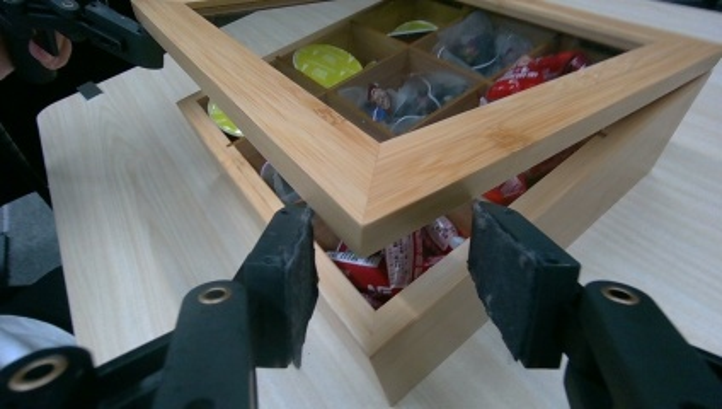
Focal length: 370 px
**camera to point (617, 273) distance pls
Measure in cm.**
20.6cm

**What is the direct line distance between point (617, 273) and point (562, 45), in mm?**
144mm

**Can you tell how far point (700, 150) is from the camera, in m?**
0.252m

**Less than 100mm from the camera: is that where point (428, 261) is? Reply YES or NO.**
NO

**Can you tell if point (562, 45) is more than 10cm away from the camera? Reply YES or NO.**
YES

